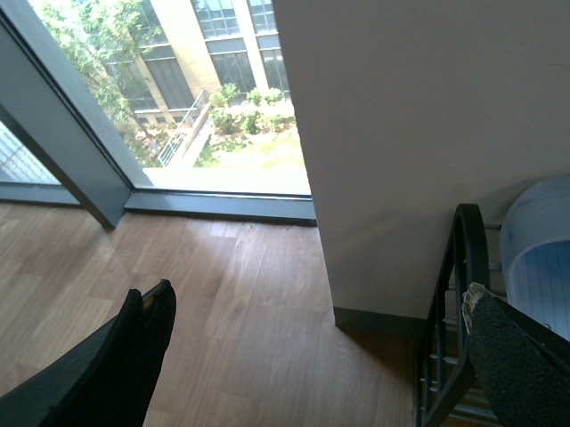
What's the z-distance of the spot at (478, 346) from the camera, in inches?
roughly 3.6 inches
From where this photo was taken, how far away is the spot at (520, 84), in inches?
roughly 12.3 inches
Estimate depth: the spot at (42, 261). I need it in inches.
roughly 46.1 inches
